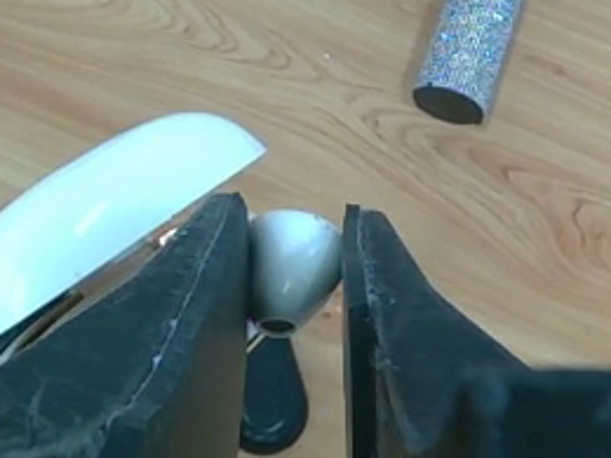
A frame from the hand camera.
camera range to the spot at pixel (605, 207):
51.3 centimetres.
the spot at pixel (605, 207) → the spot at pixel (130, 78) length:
25.2 centimetres.
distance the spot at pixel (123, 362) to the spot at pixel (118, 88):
44.0 centimetres.
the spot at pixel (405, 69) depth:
52.8 centimetres.
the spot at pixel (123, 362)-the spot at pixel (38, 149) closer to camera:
The spot at pixel (123, 362).
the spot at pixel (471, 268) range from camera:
49.8 centimetres.
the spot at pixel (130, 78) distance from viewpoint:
51.5 centimetres.
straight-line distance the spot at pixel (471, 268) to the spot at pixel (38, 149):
22.0 centimetres.
